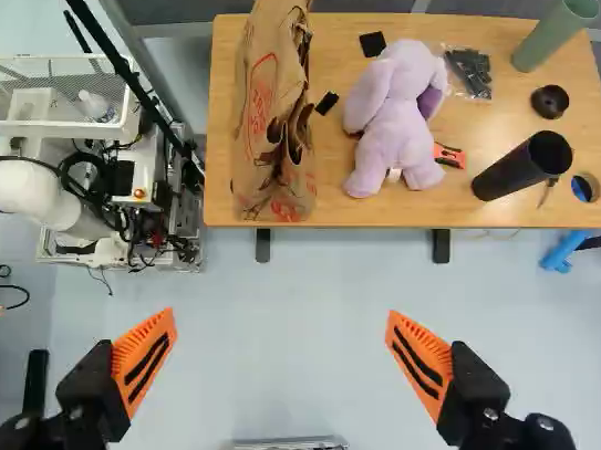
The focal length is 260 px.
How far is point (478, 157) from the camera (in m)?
0.64
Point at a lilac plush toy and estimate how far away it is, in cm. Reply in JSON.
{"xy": [399, 93], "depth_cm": 52.0}
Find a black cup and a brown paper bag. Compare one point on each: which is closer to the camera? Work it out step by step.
Black cup: pixel (549, 149), depth ~ 49.7 cm
Brown paper bag: pixel (283, 65), depth ~ 36.9 cm
Comparison: 36.9 < 49.7
Answer: brown paper bag
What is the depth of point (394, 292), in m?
1.27
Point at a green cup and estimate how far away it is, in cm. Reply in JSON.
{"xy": [549, 39], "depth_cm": 57.5}
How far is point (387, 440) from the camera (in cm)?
118.6
